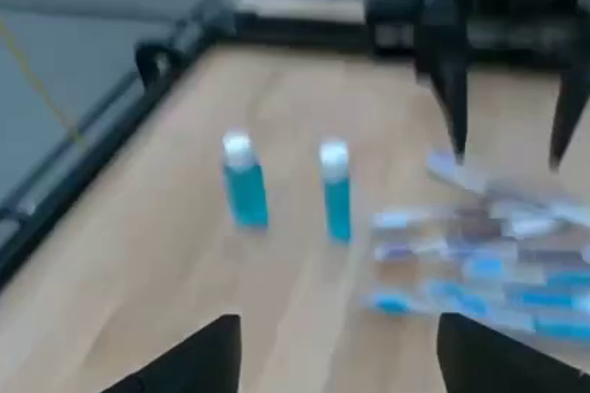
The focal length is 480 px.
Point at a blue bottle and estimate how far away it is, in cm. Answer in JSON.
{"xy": [241, 166], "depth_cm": 39.8}
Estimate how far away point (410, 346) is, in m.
0.355
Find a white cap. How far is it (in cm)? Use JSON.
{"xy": [333, 153], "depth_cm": 37.1}
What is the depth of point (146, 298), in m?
0.403
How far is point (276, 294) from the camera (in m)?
0.396
